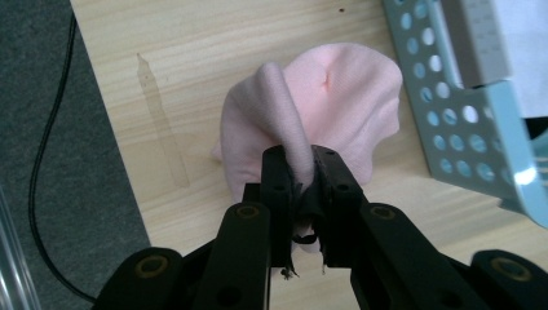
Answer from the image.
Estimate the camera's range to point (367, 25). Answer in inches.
7.4 inches.
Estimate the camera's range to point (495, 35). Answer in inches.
4.2 inches.
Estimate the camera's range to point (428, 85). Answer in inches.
6.4 inches.
